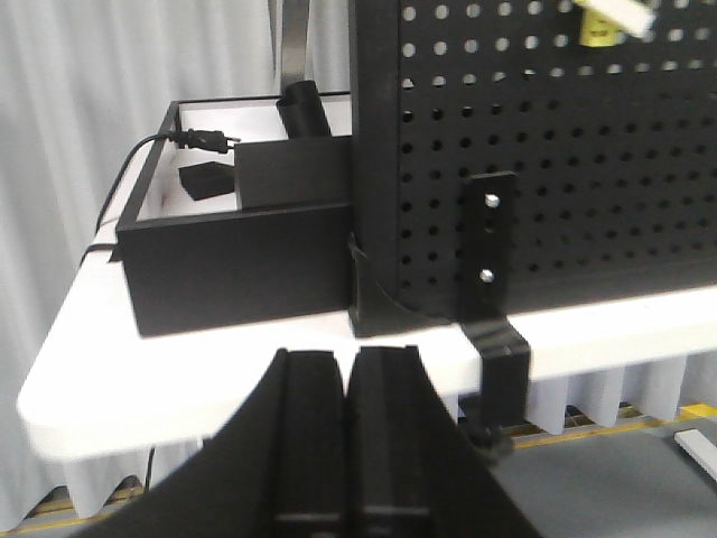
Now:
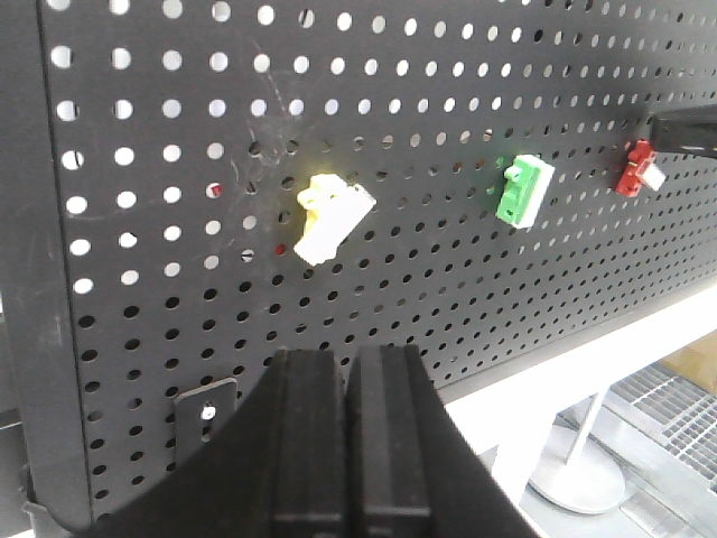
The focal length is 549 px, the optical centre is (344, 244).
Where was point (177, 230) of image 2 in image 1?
[477, 8]
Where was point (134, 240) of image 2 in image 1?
[446, 13]
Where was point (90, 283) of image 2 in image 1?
[413, 48]
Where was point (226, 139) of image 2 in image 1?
out of view
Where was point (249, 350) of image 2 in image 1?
[528, 146]
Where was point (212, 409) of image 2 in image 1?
[495, 198]
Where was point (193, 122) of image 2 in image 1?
out of view
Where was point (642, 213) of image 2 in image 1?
out of view
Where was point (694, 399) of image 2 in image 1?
out of view
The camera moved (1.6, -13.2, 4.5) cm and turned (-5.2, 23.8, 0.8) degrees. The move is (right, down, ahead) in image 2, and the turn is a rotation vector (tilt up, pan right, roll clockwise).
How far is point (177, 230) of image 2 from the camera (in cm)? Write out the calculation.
Same point in image 1: (477, 8)
Lens distortion: small
Corrected for the turn = (477, 8) rotated by (5.2, -23.8, -0.8) degrees = (242, -51)
Disparity in y = -51 − 230 = -281 px
Pixels from centre = -51 − 244 = -295 px
Depth = (focal length × move down − pixels from centre × move ahead) / disparity = (549 × (-13.2) − (-295) × 4.5) / (-281) = (-7246.8 − (-1327.5)) / (-281) = -5919.3 / (-281) = 21.1 cm
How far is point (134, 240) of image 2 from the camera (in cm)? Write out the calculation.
Same point in image 1: (446, 13)
Lens distortion: small
Corrected for the turn = (446, 13) rotated by (5.2, -23.8, -0.8) degrees = (210, -52)
Disparity in y = -52 − 240 = -292 px
Pixels from centre = -52 − 244 = -296 px
Depth = (focal length × move down − pixels from centre × move ahead) / disparity = (549 × (-13.2) − (-296) × 4.5) / (-292) = (-7246.8 − (-1332)) / (-292) = -5914.8 / (-292) = 20.3 cm
